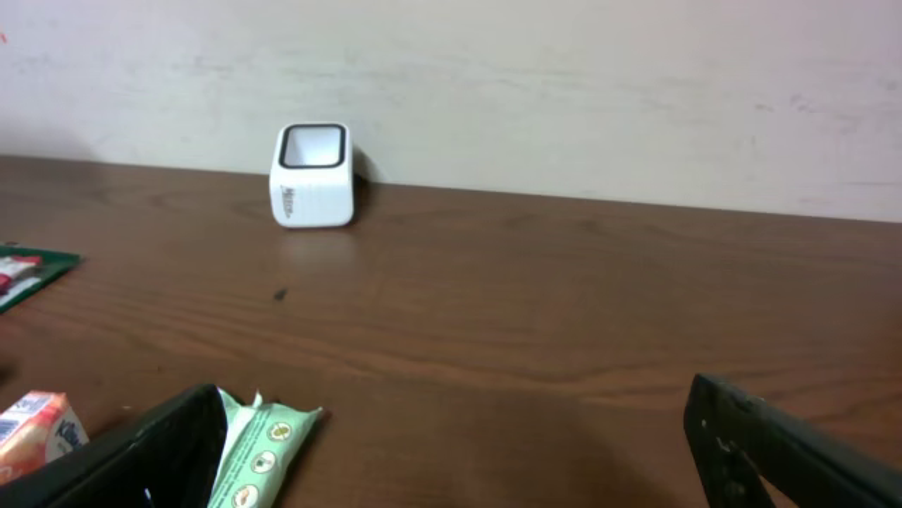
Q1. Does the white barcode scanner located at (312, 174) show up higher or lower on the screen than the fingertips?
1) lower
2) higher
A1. 2

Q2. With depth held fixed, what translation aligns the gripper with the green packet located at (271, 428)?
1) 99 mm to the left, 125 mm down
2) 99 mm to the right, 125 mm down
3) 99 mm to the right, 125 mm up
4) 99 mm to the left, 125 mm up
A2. 1

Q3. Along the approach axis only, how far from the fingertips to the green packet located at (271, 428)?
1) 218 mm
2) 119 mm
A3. 2

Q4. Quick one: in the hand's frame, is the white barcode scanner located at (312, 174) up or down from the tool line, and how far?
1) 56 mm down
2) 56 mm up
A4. 1

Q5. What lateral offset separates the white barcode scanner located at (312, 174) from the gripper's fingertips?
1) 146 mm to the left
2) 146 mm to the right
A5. 1

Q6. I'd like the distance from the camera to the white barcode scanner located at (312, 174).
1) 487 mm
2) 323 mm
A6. 1

